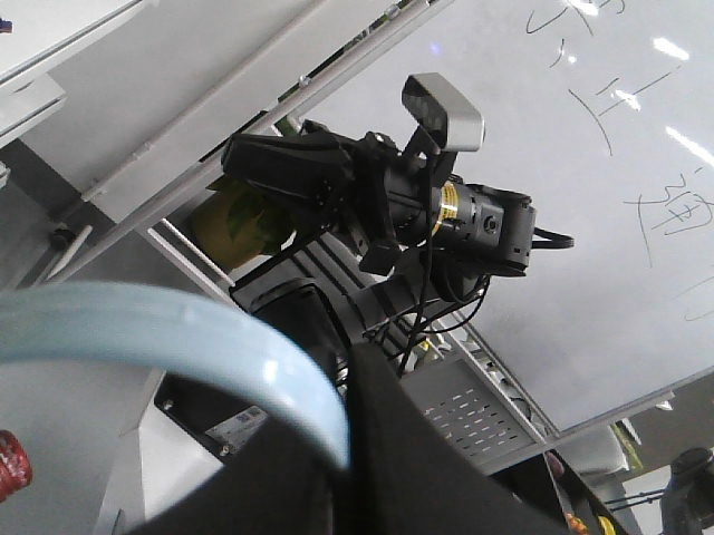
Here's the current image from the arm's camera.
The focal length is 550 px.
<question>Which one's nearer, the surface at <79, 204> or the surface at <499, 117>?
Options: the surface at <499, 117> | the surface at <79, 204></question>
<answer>the surface at <499, 117></answer>
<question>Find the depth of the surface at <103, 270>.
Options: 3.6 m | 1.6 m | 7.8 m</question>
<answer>1.6 m</answer>
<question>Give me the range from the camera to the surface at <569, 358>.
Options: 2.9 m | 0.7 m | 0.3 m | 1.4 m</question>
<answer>1.4 m</answer>
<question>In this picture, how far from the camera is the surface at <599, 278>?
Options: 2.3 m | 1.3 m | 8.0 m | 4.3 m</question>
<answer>1.3 m</answer>
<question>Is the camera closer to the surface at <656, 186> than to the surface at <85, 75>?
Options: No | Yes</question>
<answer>Yes</answer>
